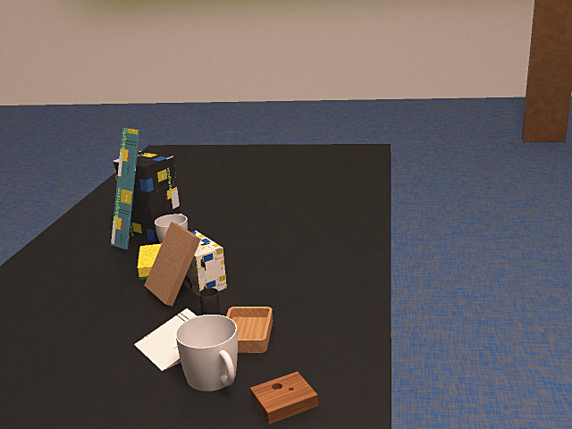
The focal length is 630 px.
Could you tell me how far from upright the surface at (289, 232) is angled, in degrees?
90 degrees.
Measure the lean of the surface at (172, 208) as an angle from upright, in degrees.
0 degrees.
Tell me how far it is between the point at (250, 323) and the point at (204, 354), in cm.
19 cm.
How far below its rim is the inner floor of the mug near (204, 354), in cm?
7 cm.
